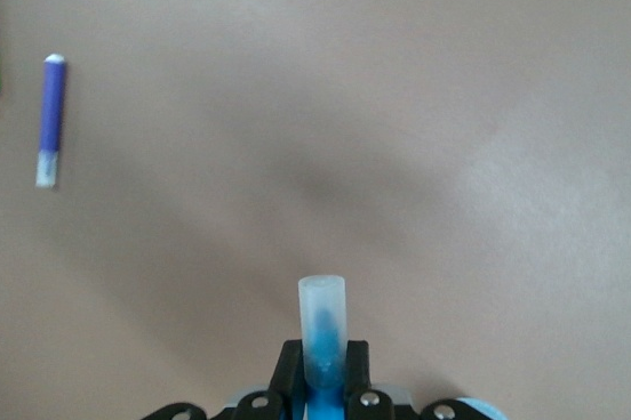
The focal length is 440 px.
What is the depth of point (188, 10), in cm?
41.9
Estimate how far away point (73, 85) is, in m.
0.450
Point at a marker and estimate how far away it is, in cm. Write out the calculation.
Location: (53, 87)
Edges: (46, 187), (56, 54)
Apparent size = sqrt((56 - 46)^2 + (187 - 54)^2) = 133 px
Physical size: about 13.6 cm
Depth = focal length * physical size / apparent size = 440 * 13.6 / 133 = 45.0 cm
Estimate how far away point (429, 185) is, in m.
0.383
